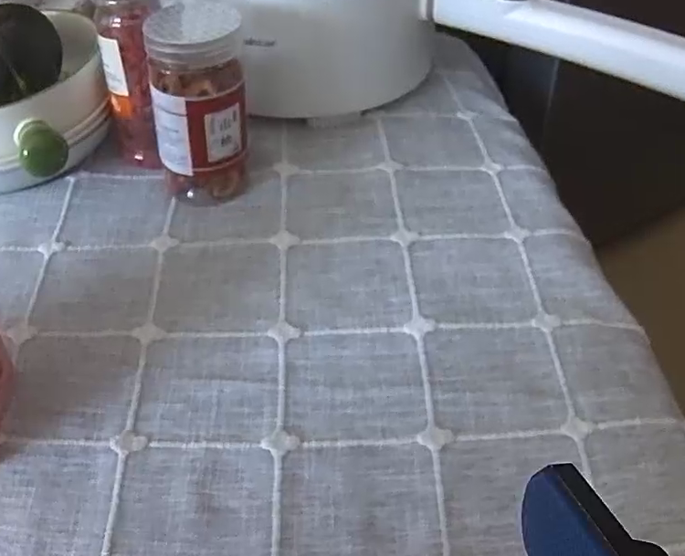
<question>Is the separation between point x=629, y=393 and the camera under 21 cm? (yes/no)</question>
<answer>No</answer>
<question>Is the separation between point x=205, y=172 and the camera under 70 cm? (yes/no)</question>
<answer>Yes</answer>
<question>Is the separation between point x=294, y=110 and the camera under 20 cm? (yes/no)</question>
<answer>No</answer>
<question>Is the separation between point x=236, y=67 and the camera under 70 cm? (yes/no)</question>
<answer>Yes</answer>
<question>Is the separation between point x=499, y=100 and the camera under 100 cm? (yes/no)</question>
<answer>Yes</answer>
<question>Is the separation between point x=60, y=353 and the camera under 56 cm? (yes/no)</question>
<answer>Yes</answer>
